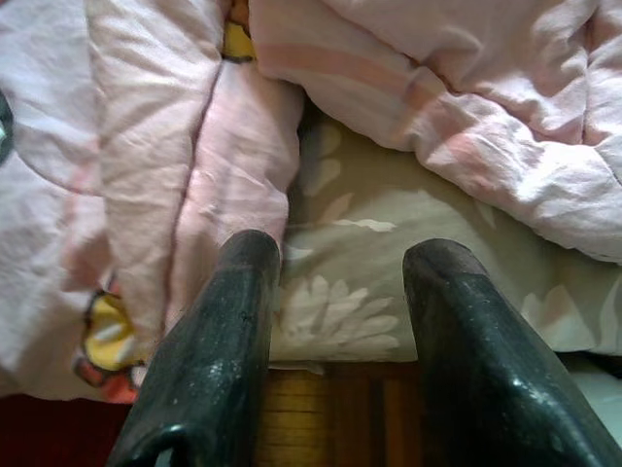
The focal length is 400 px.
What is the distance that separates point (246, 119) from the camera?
0.588 ft

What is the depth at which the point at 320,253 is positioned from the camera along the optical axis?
0.685 feet

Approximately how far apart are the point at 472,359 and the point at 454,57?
15.7cm

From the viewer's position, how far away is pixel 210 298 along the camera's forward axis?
0.218 ft

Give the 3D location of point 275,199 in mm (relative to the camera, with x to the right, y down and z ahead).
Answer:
(-19, -17, 188)

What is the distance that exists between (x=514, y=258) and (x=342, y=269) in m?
0.086

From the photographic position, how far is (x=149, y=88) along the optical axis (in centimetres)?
17.5

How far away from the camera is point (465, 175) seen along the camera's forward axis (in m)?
0.185

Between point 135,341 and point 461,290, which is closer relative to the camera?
point 461,290

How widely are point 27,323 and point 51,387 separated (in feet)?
0.158

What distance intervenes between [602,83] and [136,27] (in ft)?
0.702

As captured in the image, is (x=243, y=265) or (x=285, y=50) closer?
(x=243, y=265)

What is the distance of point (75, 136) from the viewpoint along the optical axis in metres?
0.222

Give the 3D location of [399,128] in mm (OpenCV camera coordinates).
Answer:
(41, -50, 187)

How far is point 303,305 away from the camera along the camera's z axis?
0.217 meters

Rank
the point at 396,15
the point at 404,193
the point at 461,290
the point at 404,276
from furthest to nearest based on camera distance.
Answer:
1. the point at 404,193
2. the point at 396,15
3. the point at 404,276
4. the point at 461,290

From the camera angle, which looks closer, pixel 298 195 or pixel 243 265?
pixel 243 265

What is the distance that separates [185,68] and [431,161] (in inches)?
4.80

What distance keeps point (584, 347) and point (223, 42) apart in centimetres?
24.1

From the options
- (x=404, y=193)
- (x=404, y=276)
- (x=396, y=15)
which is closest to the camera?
(x=404, y=276)

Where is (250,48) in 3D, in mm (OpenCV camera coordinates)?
(-31, -90, 189)

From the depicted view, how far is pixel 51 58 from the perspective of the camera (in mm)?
238

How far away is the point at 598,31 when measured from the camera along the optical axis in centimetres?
18.2
